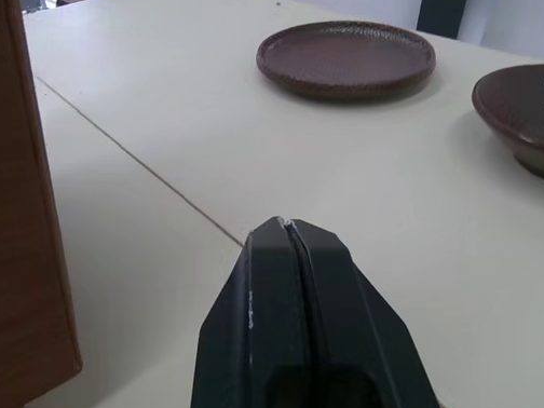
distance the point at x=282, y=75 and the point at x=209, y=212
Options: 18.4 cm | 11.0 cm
18.4 cm
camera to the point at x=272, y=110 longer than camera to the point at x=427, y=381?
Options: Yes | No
Yes
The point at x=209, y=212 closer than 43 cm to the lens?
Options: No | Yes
Yes
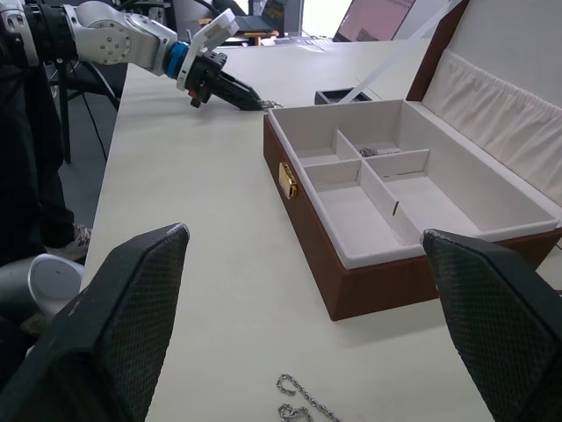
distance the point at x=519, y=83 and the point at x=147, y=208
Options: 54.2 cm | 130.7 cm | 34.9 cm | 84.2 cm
34.9 cm
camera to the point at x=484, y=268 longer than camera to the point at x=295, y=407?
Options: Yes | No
No
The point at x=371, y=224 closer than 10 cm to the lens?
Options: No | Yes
No
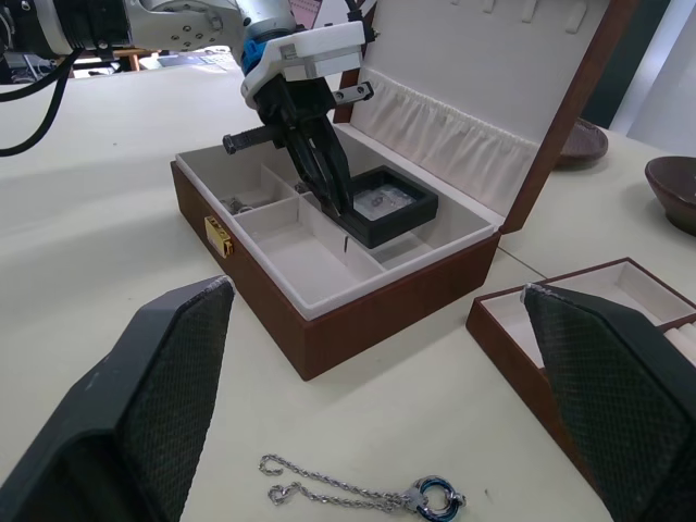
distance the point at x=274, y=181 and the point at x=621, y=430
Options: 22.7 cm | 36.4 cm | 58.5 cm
36.4 cm
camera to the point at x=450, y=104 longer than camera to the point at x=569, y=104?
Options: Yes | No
Yes
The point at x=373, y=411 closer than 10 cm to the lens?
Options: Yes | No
No
